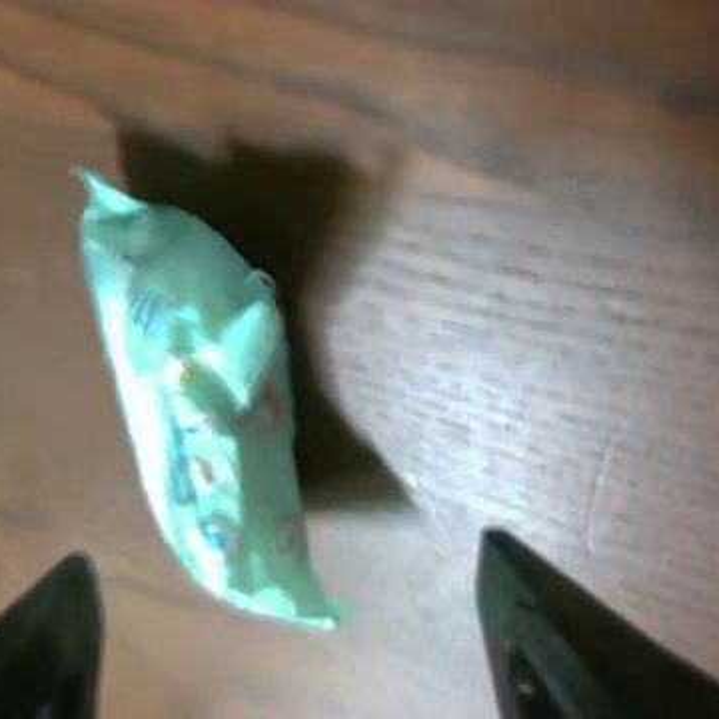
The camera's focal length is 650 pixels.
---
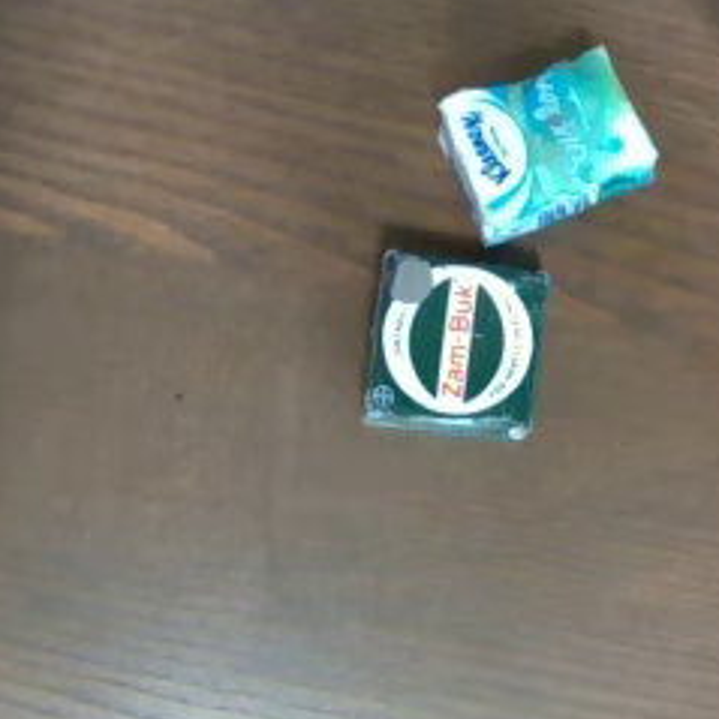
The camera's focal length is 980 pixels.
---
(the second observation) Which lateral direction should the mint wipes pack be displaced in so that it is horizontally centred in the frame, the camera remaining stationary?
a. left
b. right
a
